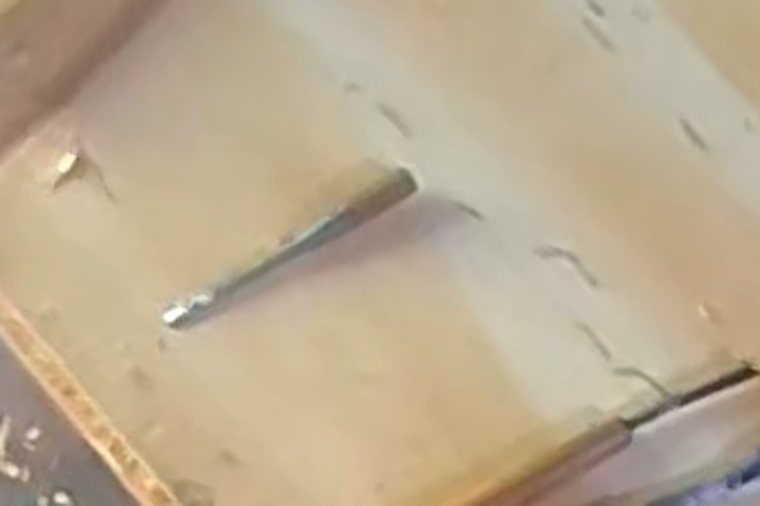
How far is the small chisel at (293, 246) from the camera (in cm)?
74.2
